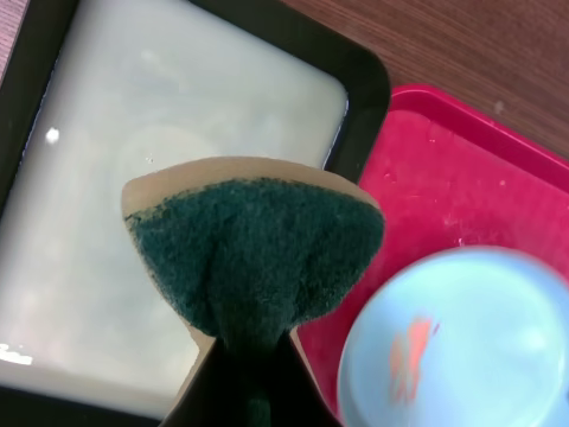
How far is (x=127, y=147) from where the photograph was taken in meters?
0.22

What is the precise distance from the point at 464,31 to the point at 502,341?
0.776 ft

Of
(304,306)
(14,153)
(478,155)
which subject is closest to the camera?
(304,306)

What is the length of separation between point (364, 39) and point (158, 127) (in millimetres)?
147

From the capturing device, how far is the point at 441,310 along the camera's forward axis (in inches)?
11.64

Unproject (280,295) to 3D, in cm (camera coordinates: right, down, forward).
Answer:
(-0.1, 1.7, 8.1)

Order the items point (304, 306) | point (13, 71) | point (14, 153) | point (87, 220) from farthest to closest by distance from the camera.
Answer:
point (87, 220) → point (14, 153) → point (13, 71) → point (304, 306)

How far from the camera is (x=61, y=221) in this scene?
0.708 feet

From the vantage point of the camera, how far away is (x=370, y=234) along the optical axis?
0.09 m

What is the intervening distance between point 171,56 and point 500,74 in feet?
0.78

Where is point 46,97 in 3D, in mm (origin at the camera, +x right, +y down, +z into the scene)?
(-133, -65, 204)

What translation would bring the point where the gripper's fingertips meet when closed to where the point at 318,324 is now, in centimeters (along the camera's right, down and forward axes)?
(3.2, 4.5, 18.1)

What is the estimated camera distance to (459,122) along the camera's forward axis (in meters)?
0.28

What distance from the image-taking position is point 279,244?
0.08 metres

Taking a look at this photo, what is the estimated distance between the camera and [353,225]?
0.280 feet

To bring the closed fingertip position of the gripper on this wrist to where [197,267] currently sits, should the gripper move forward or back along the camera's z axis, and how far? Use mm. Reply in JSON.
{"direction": "back", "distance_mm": 17}

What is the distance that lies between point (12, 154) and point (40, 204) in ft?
0.10

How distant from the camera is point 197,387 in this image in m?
0.07

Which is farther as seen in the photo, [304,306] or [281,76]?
[281,76]

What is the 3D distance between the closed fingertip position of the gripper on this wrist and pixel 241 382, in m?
0.02

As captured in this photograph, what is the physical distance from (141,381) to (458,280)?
234 mm

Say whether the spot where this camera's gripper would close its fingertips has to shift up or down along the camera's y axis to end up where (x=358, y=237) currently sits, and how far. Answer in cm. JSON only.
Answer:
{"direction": "up", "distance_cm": 2.9}

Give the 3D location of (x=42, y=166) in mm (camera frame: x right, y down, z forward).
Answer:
(-138, -27, 209)

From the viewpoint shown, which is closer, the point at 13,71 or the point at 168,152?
the point at 13,71

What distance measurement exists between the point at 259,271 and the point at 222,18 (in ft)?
0.64

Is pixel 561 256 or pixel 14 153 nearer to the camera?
pixel 14 153

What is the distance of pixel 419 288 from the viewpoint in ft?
0.94
